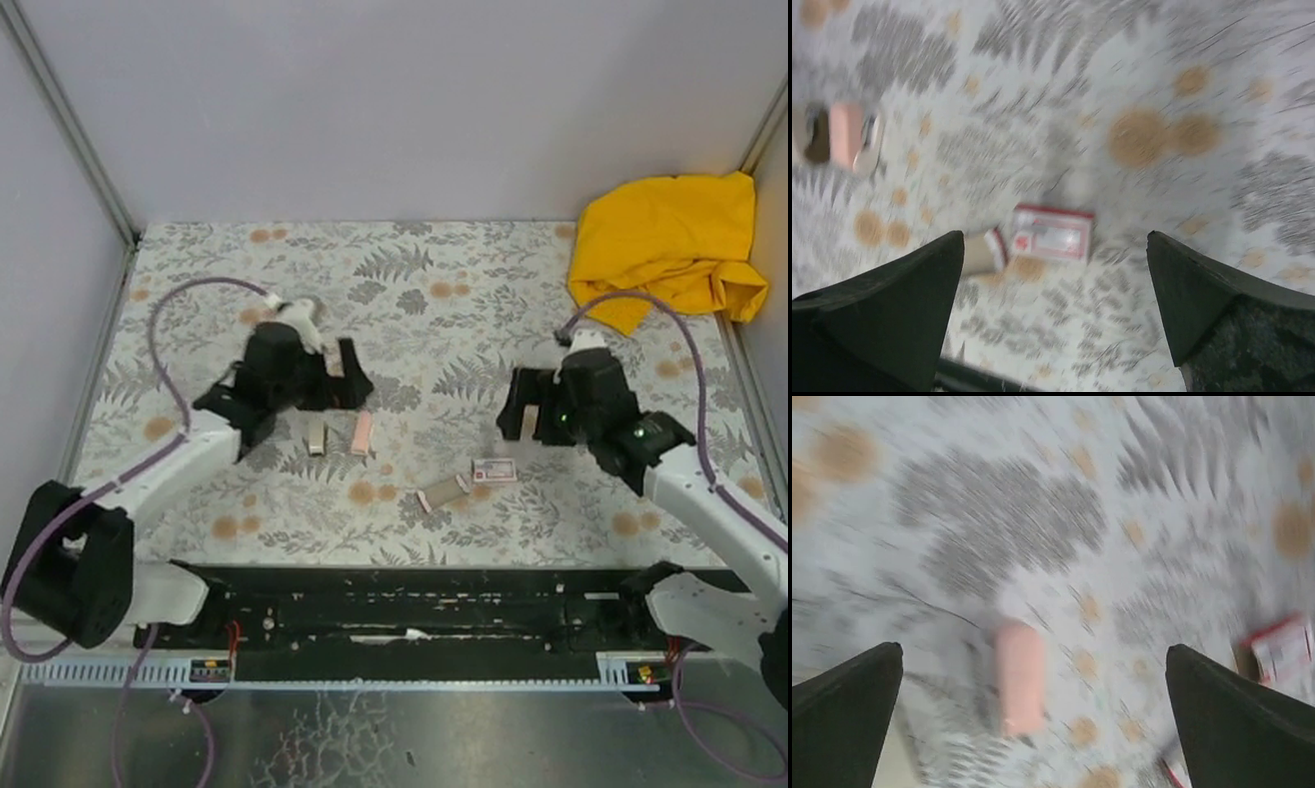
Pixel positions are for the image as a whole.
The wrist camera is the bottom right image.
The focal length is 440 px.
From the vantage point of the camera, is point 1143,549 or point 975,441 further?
point 1143,549

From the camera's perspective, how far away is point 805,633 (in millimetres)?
219

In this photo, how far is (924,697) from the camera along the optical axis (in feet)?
0.79

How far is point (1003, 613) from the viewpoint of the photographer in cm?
26.1

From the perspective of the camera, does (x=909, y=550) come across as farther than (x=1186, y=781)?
No

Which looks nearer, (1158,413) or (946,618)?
(946,618)

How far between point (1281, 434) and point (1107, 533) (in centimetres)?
18.9

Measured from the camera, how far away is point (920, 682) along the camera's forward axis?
0.24 m

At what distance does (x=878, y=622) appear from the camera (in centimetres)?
23.3

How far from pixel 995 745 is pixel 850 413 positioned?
0.660ft

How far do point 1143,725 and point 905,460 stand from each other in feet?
0.73

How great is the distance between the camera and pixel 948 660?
24.7 cm

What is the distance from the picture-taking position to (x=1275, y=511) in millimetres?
355

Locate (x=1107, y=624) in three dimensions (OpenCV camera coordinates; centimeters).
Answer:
(3.4, 2.1, 28.9)

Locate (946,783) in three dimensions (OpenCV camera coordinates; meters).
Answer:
(-0.060, 0.108, 0.244)

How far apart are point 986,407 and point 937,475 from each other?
5.2cm

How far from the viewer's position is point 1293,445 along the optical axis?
1.203 feet
